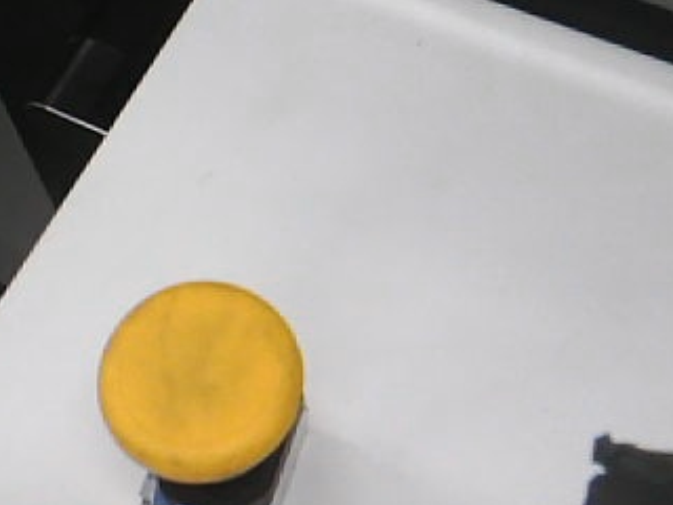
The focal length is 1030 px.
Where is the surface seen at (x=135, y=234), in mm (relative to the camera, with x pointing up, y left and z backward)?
(5, 55, -278)

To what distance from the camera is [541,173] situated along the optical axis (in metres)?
0.29

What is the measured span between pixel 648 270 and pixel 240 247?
0.11 meters

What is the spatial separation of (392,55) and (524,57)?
3.8 centimetres

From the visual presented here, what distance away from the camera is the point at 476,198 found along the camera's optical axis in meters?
0.29

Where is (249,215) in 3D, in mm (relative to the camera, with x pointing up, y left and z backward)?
(10, 24, -282)

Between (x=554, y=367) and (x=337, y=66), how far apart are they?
0.11 meters

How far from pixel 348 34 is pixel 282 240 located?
2.77 inches

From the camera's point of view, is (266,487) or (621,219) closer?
(266,487)

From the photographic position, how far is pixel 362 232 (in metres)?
0.28

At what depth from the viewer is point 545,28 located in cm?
31.1

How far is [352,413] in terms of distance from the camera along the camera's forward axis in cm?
25.8

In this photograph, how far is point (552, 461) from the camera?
0.25 m

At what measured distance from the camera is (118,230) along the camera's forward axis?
279 mm

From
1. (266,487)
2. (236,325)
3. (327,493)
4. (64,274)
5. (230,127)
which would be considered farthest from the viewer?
(230,127)

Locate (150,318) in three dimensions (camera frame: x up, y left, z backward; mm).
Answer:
(-12, 35, -189)

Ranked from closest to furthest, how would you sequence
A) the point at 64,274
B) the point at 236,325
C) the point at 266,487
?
the point at 236,325
the point at 266,487
the point at 64,274

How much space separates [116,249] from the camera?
276mm

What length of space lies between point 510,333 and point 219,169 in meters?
0.09

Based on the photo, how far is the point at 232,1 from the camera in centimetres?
31.3

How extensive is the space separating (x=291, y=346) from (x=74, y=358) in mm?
95

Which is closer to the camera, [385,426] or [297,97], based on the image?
[385,426]

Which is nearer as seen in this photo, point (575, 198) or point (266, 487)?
point (266, 487)
